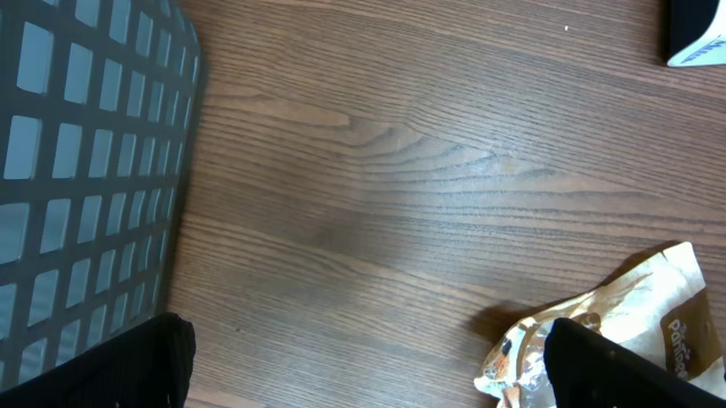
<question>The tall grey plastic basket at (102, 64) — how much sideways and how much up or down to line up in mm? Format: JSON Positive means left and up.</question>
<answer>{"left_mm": 135, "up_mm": 55}</answer>
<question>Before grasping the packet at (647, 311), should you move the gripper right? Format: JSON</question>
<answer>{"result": true}</answer>
